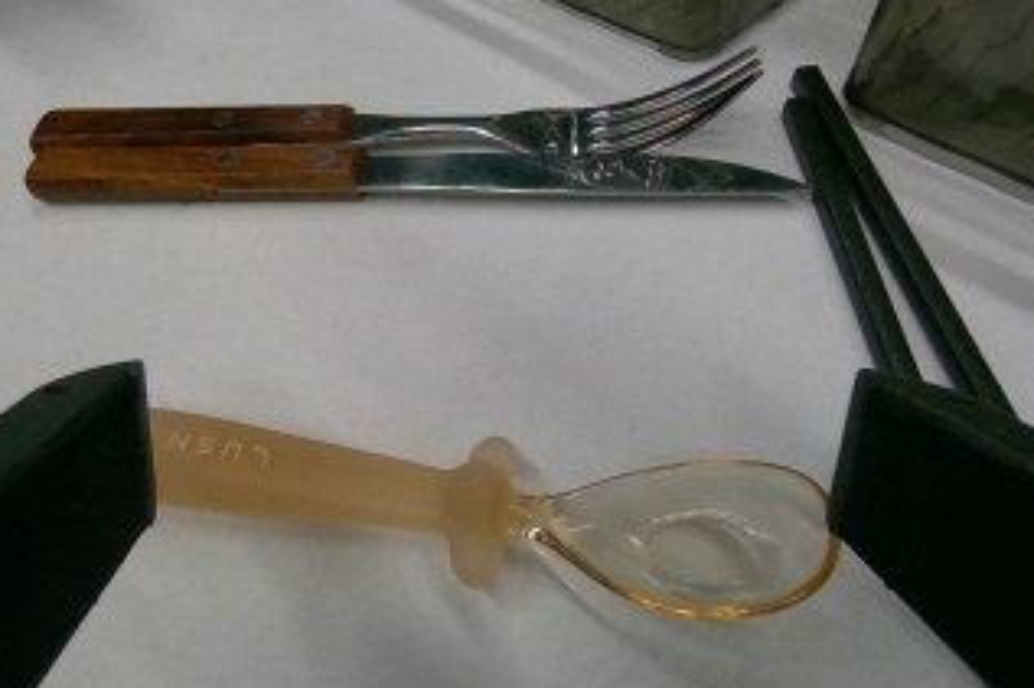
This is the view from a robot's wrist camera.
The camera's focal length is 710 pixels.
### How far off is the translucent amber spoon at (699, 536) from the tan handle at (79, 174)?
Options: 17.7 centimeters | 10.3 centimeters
17.7 centimeters

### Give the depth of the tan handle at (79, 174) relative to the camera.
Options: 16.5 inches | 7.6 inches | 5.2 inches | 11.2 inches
7.6 inches

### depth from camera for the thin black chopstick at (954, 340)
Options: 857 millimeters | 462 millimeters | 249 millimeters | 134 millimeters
134 millimeters

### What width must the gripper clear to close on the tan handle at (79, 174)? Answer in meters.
0.014 meters

